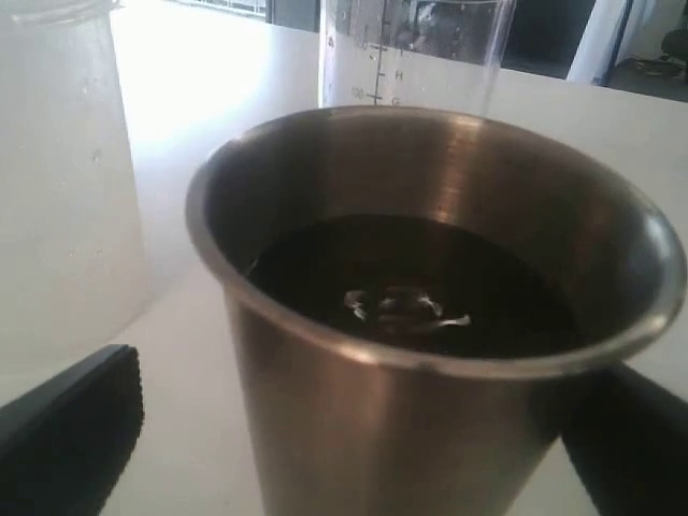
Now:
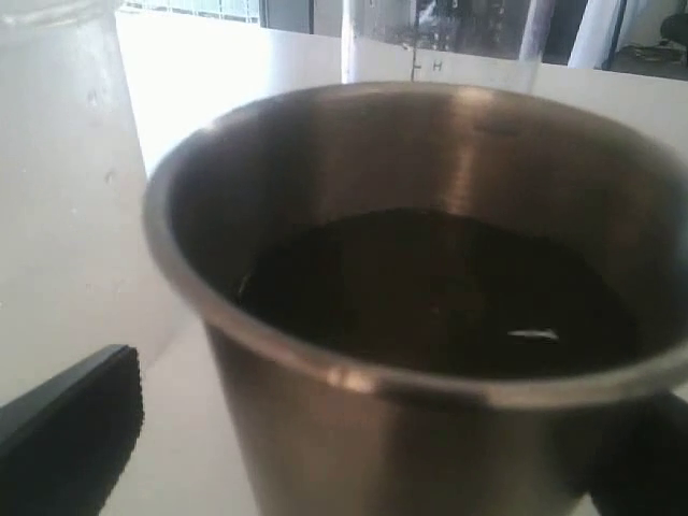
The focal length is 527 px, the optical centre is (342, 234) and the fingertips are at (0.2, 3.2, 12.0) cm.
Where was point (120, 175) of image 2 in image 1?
[107, 155]
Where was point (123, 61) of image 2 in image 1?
[115, 55]
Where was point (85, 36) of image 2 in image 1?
[82, 33]
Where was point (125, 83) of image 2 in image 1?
[116, 74]
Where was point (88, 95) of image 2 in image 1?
[81, 83]
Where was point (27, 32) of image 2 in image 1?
[30, 28]
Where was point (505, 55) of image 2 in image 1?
[471, 66]
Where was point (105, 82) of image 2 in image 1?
[98, 72]
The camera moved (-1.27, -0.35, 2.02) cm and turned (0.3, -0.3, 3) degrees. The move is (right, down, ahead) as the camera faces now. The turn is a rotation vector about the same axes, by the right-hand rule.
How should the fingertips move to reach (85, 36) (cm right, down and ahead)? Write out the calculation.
Same point in image 1: (82, 33)
Lens distortion: small, but the point shifts too little to triangulate reliably
Depth by eye ≈ 14.3 cm
Right of the camera = (x - centre x) · depth / focal length = (85 - 342) · 14.3 / 527 = -7.0 cm
Down from the camera = (y - centre y) · depth / focal length = (36 - 234) · 14.3 / 527 = -5.4 cm
From the fingertips = (right, down, depth) - fingertips = (-7.0, -5.4, 14.3) - (0.2, 3.2, 12.0) = (-7.2, -8.6, 2.3) cm
Between the fingers? no
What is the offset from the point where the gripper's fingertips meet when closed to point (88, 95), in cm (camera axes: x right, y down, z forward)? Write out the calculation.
Same point in image 1: (81, 83)
Lens distortion: small, but the point shifts too little to triangulate reliably
Depth by eye ≈ 15.0 cm
Right of the camera = (x - centre x) · depth / focal length = (88 - 342) · 15.0 / 527 = -7.2 cm
Down from the camera = (y - centre y) · depth / focal length = (95 - 234) · 15.0 / 527 = -4.0 cm
From the fingertips = (right, down, depth) - fingertips = (-7.2, -4.0, 15.0) - (0.2, 3.2, 12.0) = (-7.4, -7.2, 3.0) cm
Between the fingers? no
